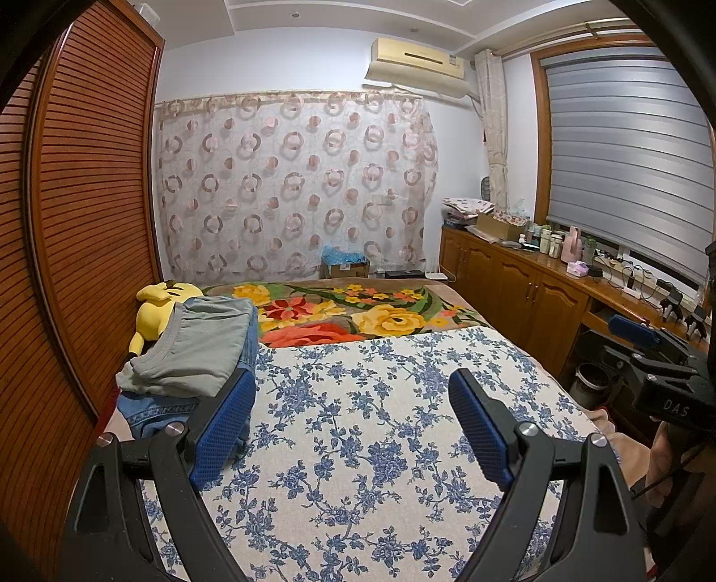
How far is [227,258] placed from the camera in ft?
6.50

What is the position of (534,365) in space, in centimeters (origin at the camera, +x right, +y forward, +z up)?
(36.6, 45.3, -12.6)

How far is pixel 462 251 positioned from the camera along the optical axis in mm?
2000

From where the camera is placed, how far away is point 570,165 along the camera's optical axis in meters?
1.25

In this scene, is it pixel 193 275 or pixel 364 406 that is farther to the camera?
pixel 193 275

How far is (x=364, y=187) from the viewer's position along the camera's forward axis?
1.99 metres

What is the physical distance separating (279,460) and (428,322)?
0.97m

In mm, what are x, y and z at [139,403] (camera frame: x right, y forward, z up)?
(-243, 234, -116)

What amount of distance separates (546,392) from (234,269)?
2.11 metres

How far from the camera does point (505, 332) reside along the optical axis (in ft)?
5.30

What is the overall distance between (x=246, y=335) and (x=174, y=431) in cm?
33.1

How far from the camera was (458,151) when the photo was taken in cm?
198.5

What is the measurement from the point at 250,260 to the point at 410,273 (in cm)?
126.8

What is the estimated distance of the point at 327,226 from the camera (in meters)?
2.06

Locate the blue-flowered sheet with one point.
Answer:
(358, 447)

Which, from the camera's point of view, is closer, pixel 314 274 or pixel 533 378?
pixel 533 378

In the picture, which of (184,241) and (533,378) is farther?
(184,241)

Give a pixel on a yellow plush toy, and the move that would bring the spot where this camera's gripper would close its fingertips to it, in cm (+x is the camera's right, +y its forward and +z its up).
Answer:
[162, 309], offset (-68.1, 70.4, 0.8)

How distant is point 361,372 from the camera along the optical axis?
1.478 ft
